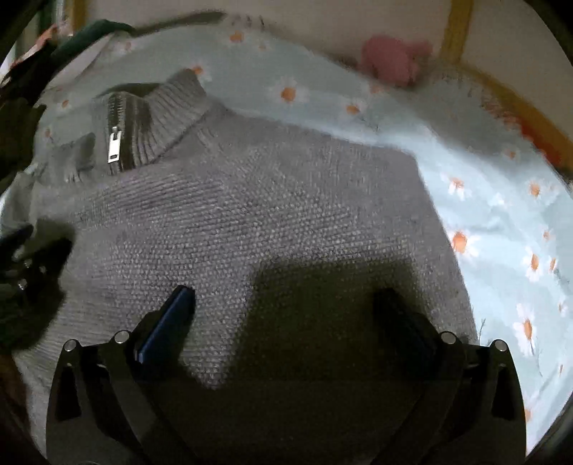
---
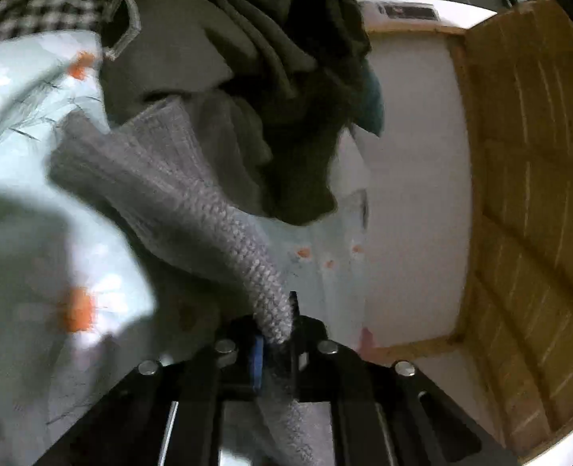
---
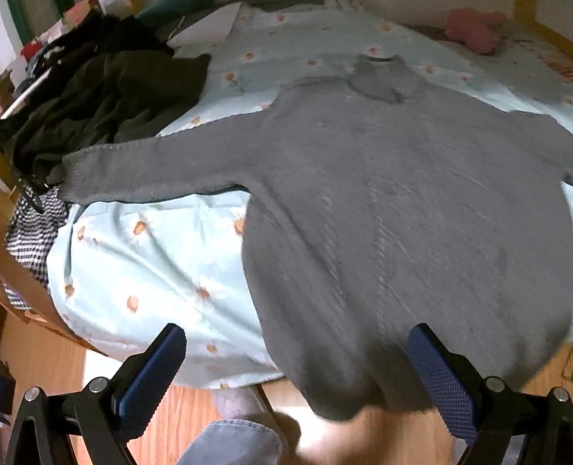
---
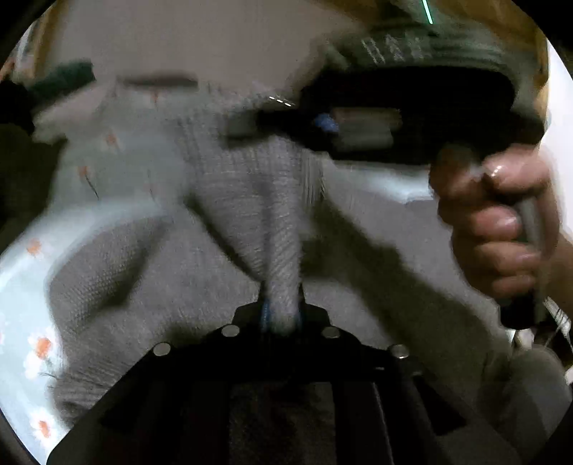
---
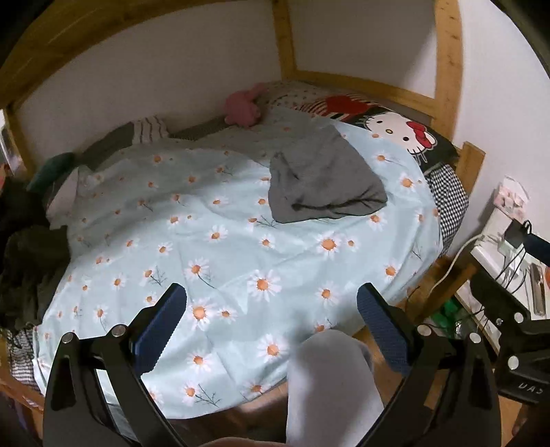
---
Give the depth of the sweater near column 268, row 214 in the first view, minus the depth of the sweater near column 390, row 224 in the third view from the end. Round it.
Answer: -19 centimetres
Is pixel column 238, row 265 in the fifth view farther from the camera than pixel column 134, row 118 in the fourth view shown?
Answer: yes
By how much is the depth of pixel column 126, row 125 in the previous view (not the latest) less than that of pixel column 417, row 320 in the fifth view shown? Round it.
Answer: 44 centimetres
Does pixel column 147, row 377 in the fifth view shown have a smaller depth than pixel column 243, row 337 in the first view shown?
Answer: no
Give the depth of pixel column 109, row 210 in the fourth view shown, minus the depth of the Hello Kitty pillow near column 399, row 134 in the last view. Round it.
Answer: -36 centimetres
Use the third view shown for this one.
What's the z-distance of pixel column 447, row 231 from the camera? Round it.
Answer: approximately 30 centimetres
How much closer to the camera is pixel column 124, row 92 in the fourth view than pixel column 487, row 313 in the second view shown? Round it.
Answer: 85 centimetres
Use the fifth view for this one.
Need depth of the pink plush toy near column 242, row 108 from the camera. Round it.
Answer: approximately 93 centimetres
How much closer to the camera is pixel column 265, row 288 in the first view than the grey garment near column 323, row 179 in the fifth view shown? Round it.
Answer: 35 centimetres
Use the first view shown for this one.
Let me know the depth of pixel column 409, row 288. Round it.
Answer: approximately 11 centimetres
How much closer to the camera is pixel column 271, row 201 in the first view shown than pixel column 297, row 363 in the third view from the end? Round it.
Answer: 16 centimetres
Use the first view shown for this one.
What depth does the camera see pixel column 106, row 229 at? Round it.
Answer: approximately 11 centimetres
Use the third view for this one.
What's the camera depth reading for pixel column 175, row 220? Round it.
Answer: approximately 35 centimetres
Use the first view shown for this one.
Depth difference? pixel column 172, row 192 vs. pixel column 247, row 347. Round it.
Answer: approximately 4 centimetres
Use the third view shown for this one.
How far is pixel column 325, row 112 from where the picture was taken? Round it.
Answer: approximately 43 centimetres
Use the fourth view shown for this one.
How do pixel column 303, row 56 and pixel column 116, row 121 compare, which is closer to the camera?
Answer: pixel column 116, row 121
